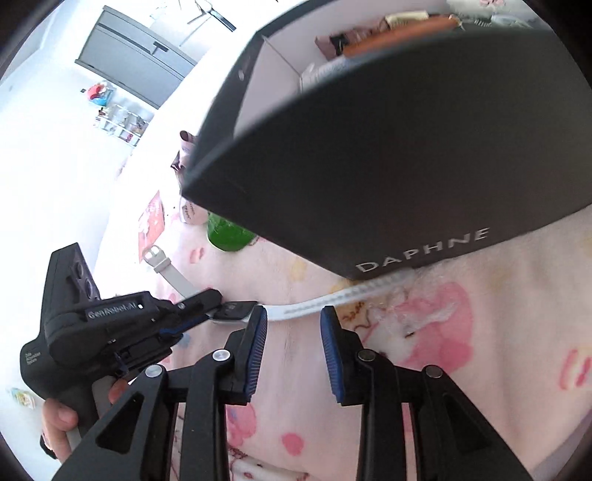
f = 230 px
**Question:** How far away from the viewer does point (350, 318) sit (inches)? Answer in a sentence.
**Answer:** Point (350, 318) sits 4.7 in from the camera.

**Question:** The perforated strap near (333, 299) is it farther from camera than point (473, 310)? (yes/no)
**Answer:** yes

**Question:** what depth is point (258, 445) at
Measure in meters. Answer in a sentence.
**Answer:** From the lens, point (258, 445) is about 0.119 m away.

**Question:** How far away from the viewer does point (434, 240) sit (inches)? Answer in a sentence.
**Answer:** The camera is separated from point (434, 240) by 3.2 in.

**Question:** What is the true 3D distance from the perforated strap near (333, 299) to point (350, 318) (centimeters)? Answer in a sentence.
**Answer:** In the real scene, the perforated strap near (333, 299) and point (350, 318) are separated by 1.6 cm, point to point.

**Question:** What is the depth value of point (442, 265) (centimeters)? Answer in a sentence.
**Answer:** Seen from the camera, point (442, 265) lies at a depth of 9.9 cm.

